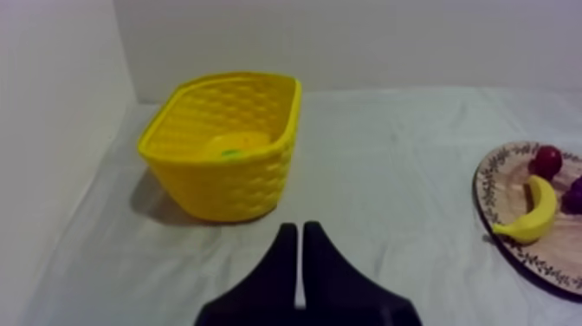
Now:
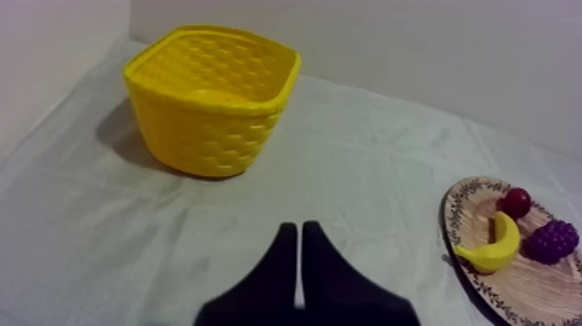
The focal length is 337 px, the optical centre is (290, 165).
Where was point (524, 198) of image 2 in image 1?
[553, 154]
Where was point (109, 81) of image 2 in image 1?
[131, 150]
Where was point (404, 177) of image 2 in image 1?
[431, 167]
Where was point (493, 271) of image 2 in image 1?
[536, 239]
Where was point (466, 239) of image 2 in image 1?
[503, 213]
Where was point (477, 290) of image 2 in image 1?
[523, 262]
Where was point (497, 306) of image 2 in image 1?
[546, 273]
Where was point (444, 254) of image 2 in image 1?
[484, 234]
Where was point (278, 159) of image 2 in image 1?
[305, 185]
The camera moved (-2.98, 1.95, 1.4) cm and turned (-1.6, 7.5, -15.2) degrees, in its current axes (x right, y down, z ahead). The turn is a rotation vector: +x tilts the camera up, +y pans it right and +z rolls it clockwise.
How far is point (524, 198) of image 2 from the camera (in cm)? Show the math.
Same point in image 1: (553, 154)
Lens distortion: too large to triangulate
Estimated depth ~ 45.2 cm
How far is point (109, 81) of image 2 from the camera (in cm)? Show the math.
Same point in image 1: (131, 150)
Lens distortion: too large to triangulate
Estimated depth ~ 50.8 cm
